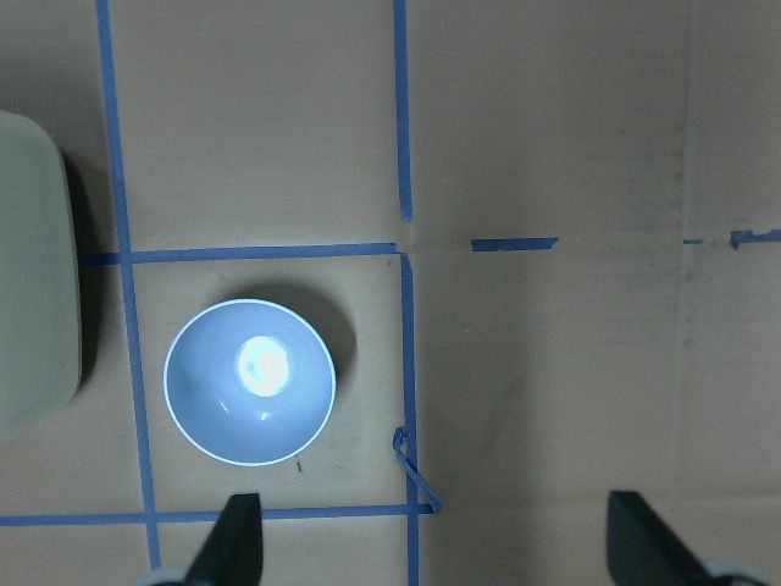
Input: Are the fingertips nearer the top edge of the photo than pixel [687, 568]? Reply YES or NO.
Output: YES
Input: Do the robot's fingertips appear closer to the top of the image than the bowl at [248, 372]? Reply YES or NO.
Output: NO
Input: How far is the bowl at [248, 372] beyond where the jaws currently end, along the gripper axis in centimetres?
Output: 32.9
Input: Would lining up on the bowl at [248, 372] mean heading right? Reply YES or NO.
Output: NO
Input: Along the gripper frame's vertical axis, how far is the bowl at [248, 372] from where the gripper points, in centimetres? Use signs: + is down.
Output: 4.5
